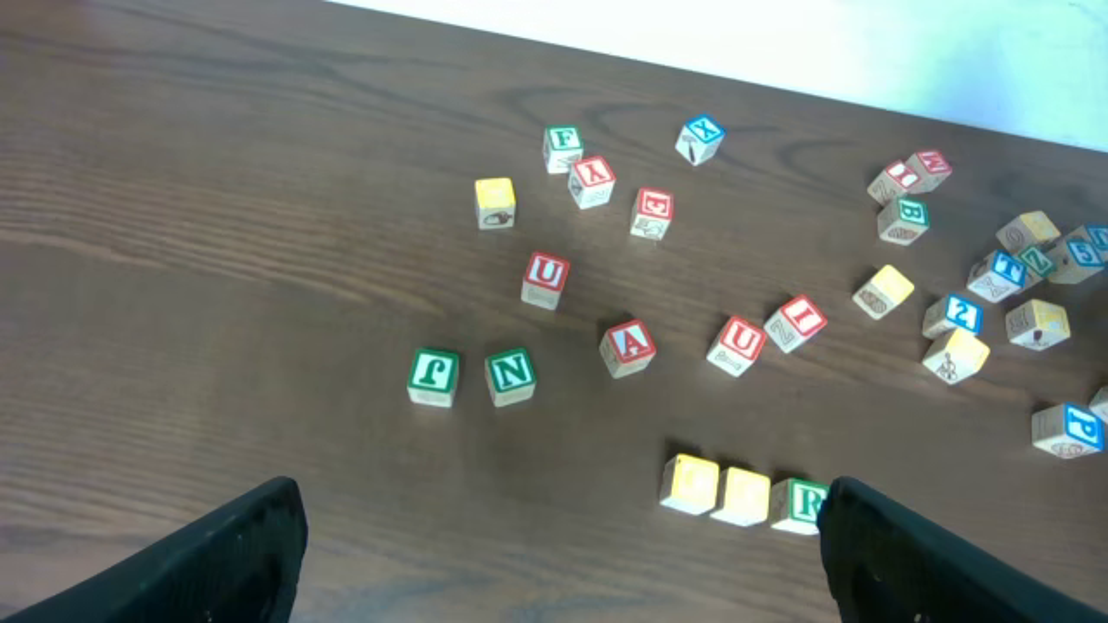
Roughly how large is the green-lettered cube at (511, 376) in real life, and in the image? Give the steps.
Real size: about 3.4 cm
Edges: (487, 383), (534, 370)
Apparent size = sqrt((534 - 487)^2 + (383 - 370)^2) = 49 px
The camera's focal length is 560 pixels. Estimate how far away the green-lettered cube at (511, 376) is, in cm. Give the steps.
Distance = focal length * real size / apparent size = 560 * 3.4 / 49 = 38.9 cm
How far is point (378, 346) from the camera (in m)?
0.423
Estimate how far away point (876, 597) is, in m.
0.076
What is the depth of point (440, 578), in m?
0.355
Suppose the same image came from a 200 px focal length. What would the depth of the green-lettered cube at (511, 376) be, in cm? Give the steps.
Distance = focal length * real size / apparent size = 200 * 3.4 / 49 = 13.9 cm
